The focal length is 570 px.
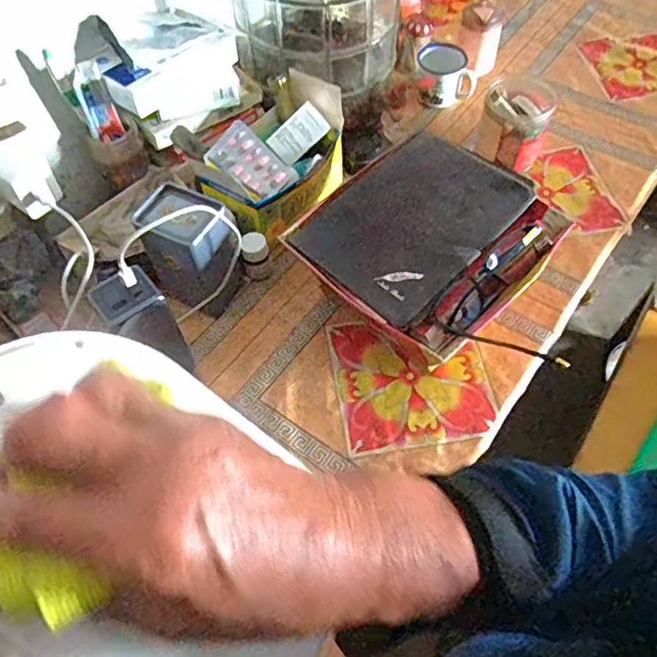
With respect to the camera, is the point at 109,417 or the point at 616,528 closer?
the point at 109,417

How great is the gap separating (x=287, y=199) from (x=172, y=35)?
0.682 feet

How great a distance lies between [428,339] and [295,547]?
339mm

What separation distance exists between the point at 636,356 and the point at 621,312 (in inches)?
21.58

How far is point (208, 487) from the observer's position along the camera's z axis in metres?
0.210

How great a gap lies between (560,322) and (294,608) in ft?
1.625

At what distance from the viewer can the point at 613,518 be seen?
0.957 feet

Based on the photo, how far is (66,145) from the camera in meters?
0.635

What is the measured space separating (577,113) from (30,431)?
0.811m

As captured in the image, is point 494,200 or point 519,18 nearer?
point 494,200

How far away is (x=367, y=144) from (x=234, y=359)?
32.2 cm

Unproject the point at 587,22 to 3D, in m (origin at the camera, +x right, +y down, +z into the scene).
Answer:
(0.404, -0.478, 0.894)

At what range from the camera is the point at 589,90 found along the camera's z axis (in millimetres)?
830

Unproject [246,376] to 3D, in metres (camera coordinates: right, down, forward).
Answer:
(-0.086, 0.050, 0.599)

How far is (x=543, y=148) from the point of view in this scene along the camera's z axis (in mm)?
752

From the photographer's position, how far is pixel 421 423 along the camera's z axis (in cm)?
56.6

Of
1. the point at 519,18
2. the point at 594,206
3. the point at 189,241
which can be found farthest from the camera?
the point at 519,18

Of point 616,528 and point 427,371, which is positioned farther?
point 427,371

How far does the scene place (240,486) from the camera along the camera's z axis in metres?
0.222

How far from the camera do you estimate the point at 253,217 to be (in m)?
0.628

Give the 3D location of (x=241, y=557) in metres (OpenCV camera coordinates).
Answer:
(-0.032, 0.083, 0.209)

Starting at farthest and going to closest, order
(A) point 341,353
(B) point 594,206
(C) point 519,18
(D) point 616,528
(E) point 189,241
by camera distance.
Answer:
(C) point 519,18 → (B) point 594,206 → (A) point 341,353 → (E) point 189,241 → (D) point 616,528

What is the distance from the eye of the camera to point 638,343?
127.2 cm
